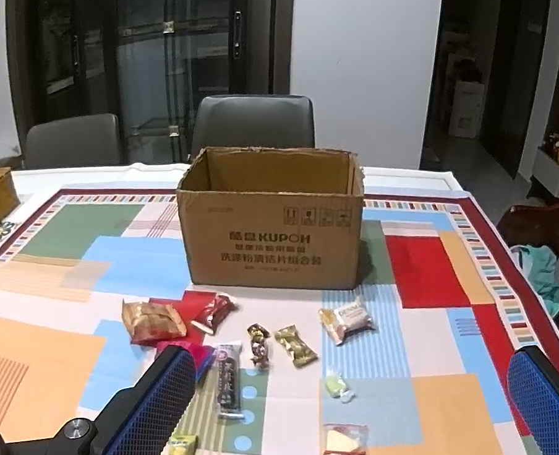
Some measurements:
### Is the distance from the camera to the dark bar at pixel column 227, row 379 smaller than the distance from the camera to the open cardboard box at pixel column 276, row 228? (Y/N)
Y.

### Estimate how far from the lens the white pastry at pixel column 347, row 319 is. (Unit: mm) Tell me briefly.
437 mm, roughly.

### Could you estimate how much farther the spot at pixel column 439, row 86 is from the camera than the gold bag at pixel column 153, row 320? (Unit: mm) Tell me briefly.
Roughly 2868 mm farther from the camera.

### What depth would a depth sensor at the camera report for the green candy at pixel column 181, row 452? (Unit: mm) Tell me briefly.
Around 307 mm.

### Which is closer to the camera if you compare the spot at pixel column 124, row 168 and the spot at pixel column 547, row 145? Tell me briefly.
The spot at pixel column 124, row 168.

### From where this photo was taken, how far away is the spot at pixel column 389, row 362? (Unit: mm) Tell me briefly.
About 406 mm from the camera.

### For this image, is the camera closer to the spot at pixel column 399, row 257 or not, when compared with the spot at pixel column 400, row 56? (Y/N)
Y.

